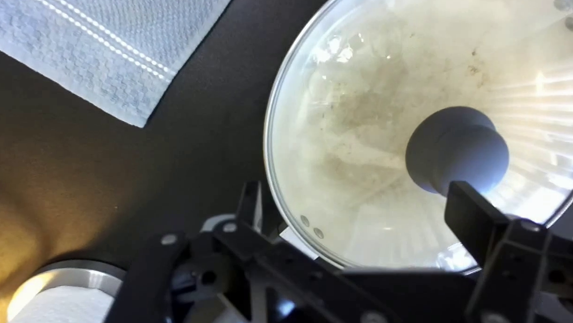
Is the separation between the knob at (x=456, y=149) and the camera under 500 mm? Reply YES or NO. YES
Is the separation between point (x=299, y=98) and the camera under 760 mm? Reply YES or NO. YES
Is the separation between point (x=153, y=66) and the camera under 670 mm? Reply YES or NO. YES
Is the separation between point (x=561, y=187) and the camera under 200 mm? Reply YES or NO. NO
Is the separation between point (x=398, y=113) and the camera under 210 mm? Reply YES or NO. NO
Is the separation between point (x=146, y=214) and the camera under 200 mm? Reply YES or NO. NO
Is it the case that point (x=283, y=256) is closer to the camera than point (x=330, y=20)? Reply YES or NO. YES
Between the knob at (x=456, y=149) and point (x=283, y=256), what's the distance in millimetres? 170 mm
